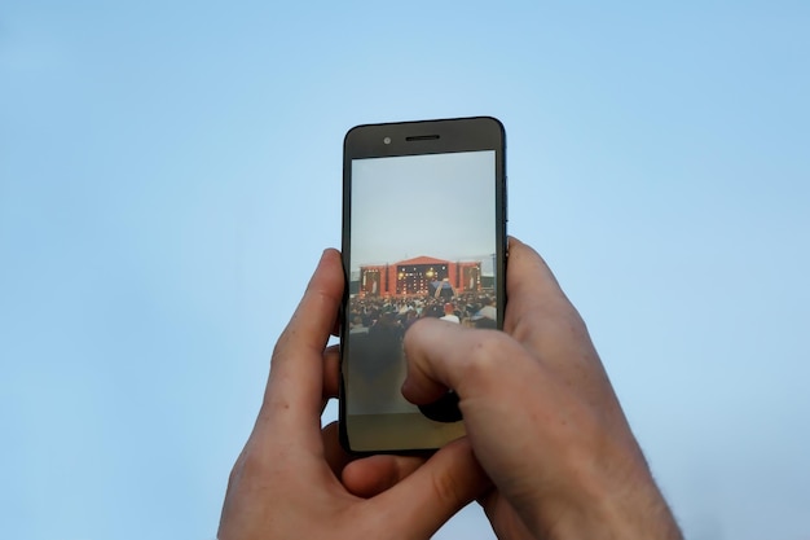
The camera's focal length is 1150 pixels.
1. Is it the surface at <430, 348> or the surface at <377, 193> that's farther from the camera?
The surface at <377, 193>
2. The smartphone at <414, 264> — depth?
~49.8 centimeters
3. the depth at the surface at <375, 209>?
~50.5 centimeters
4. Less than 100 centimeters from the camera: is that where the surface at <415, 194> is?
Yes
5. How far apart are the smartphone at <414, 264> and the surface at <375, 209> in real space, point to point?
~3.1 centimeters
